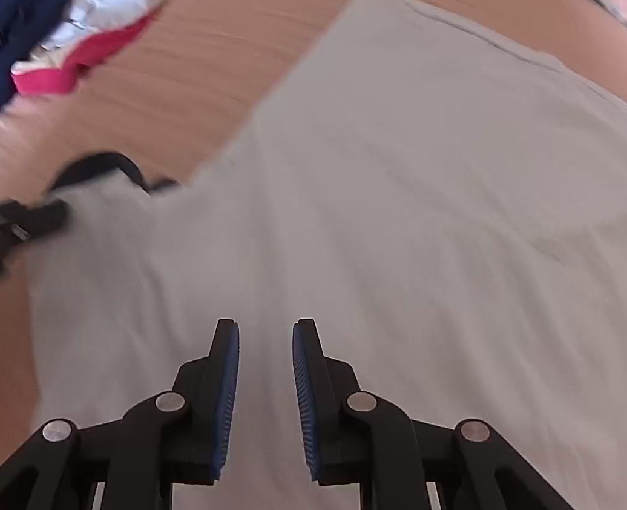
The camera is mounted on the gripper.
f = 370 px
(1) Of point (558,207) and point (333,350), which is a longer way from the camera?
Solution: point (558,207)
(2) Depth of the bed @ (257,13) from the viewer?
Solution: 272 millimeters
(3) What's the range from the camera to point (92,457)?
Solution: 60 millimeters
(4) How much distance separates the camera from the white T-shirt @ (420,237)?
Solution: 190 millimeters
